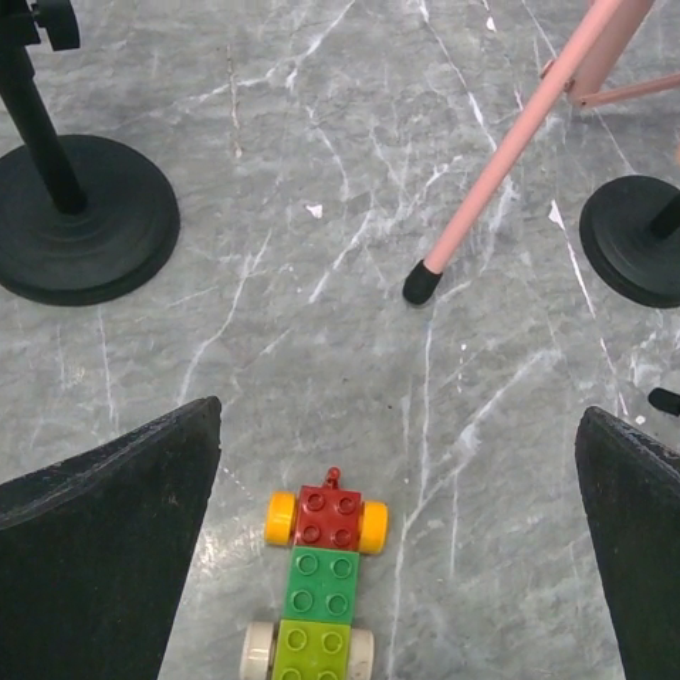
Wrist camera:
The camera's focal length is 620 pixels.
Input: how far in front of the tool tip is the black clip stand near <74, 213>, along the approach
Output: 8.0 in
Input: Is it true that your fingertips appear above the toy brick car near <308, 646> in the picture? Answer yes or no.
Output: yes
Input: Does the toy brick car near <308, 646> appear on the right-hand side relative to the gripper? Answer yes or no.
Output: no
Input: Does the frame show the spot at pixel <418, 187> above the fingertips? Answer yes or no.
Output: yes
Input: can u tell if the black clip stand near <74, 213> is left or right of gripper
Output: left
